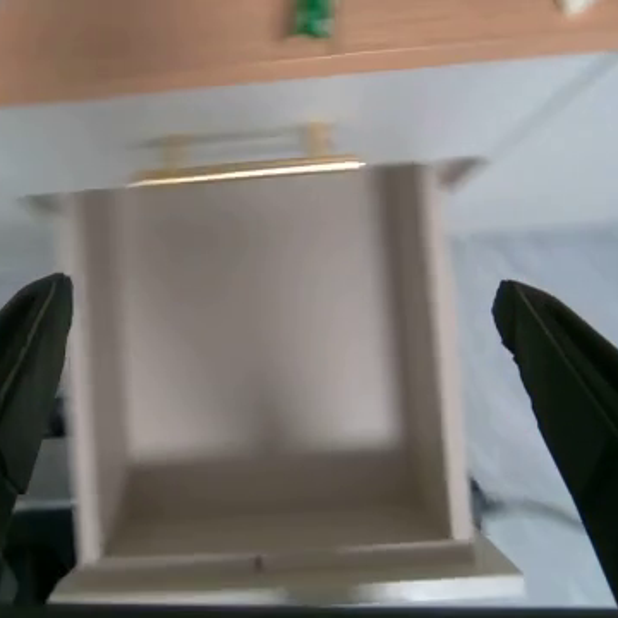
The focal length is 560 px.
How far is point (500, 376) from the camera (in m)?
0.990
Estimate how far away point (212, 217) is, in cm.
62.7
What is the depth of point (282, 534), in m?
0.554
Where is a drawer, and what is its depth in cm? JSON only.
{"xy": [261, 366], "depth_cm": 63.0}
